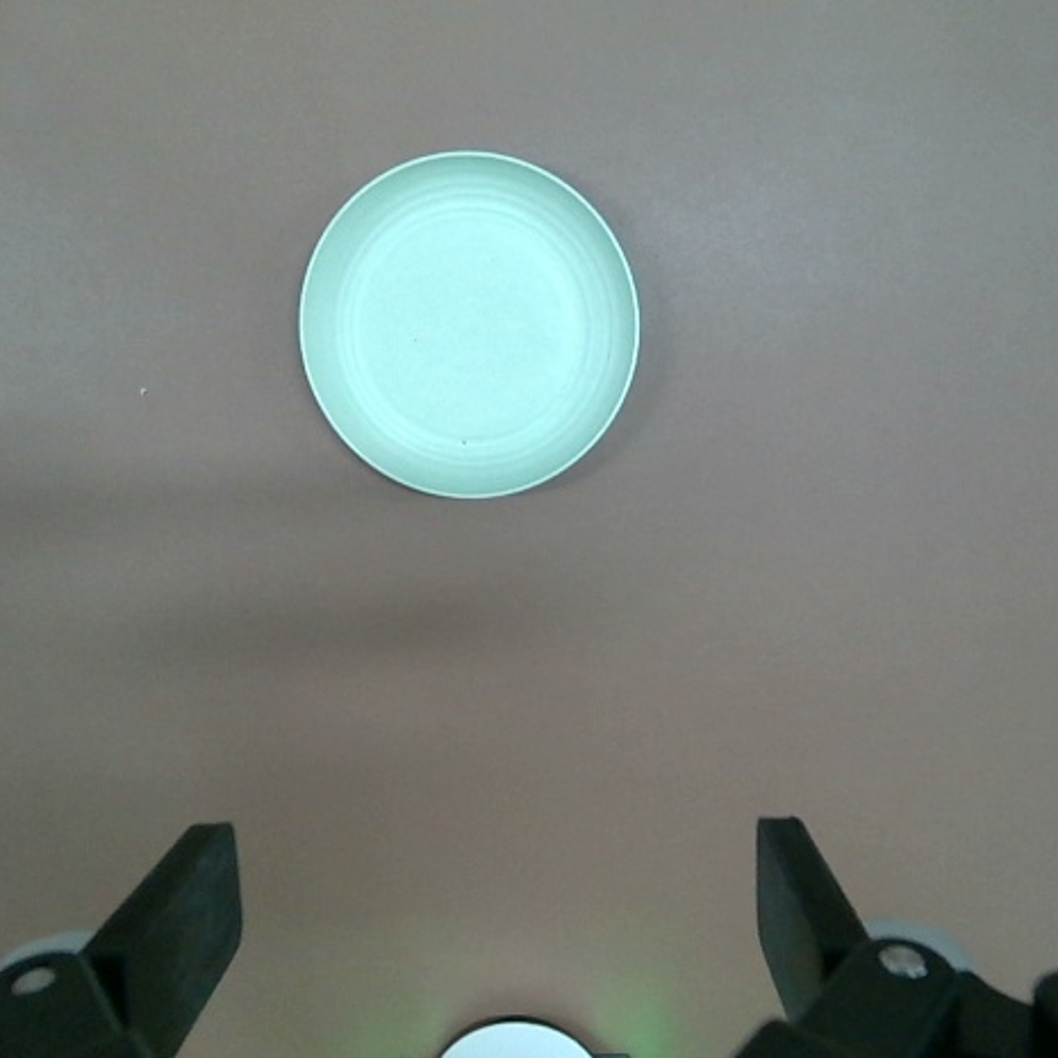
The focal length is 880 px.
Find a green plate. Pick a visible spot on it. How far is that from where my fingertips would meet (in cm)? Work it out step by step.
Where the fingertips would meet: pixel (498, 836), depth ≈ 16.4 cm
Green plate: pixel (472, 326), depth ≈ 59.9 cm
Forward = object depth - fingertip depth = 59.9 - 16.4 = 43.5 cm
Right of the fingertips ≈ -4.6 cm
Down from the fingertips ≈ -18.8 cm
Total distance = √(forward² + right² + down²) = √(43.5² + (-4.6)² + (-18.8)²) = 47.6 cm
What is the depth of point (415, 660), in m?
0.647
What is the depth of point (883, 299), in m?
0.598
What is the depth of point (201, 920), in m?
0.133
